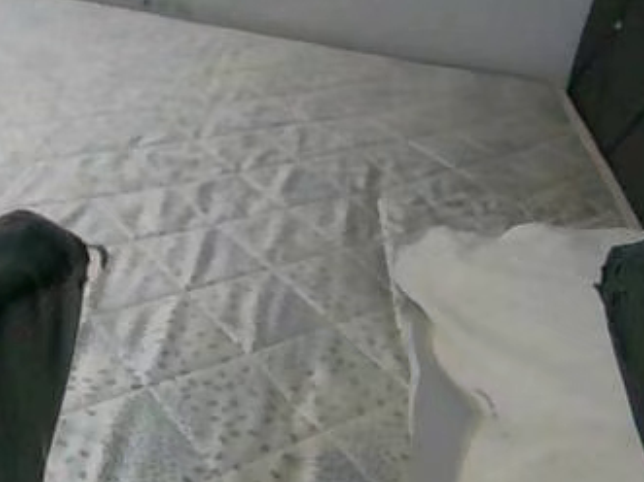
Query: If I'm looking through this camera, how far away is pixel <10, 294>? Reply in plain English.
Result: The camera is 0.074 metres from pixel <10, 294>.
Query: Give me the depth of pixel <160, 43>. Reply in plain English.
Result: That's 1.247 metres.
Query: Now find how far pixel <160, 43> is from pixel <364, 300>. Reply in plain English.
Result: 0.682 metres or so.
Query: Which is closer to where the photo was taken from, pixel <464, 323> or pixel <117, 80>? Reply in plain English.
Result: Pixel <464, 323> is closest.
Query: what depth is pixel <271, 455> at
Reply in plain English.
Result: Depth: 0.579 metres.
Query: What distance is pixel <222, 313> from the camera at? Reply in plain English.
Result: I'd estimate 0.702 metres.
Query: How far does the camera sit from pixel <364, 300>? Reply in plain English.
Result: It's roughly 0.759 metres from the lens.
